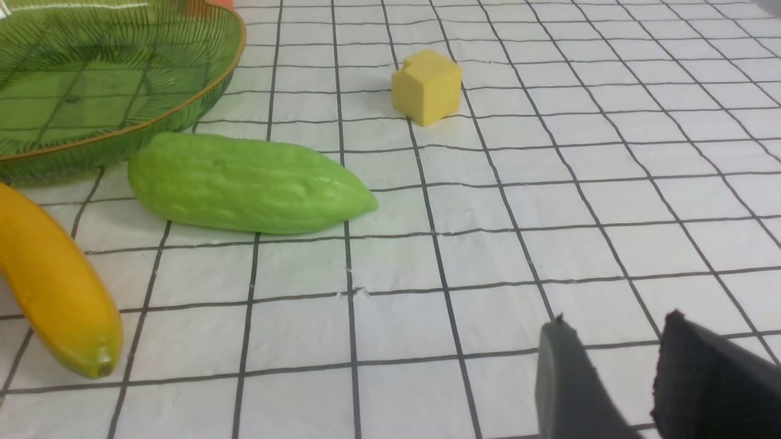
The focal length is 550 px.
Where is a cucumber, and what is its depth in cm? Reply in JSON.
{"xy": [244, 183], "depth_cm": 27.7}
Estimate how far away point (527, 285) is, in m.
0.283
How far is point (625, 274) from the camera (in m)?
0.290
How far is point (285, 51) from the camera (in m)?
0.462
